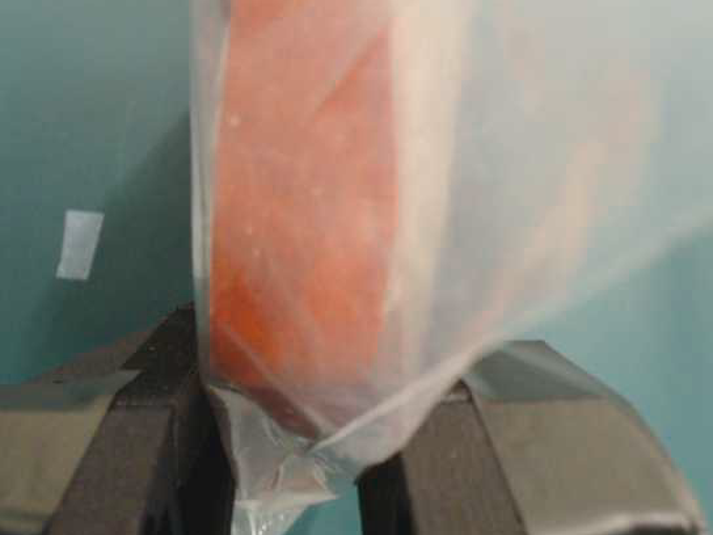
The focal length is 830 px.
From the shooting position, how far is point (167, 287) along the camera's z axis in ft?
0.50

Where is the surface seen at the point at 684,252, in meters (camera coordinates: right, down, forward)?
(0.070, -0.003, 0.181)

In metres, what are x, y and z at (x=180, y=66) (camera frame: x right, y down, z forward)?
(-0.036, -0.041, 0.170)

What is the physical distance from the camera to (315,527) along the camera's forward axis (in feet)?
0.54

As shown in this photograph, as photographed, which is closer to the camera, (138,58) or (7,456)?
(7,456)

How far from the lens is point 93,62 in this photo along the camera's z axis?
0.17 metres

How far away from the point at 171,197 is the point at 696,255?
0.357 feet

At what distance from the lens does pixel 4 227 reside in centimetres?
15.4

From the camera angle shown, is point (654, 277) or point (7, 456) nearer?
point (7, 456)

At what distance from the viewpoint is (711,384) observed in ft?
0.53

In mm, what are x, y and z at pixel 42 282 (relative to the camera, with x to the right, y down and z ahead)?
(-58, 3, 151)

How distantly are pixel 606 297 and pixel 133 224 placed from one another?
0.10 meters

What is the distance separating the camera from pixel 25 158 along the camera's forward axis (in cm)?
15.9

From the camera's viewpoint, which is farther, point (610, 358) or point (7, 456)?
point (610, 358)

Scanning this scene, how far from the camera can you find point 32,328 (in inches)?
5.82

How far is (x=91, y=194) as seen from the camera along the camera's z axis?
0.516ft

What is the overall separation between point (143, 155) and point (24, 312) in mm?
38

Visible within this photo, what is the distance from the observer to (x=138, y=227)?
0.513 feet

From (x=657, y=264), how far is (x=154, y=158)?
108 millimetres

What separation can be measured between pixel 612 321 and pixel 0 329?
120 millimetres
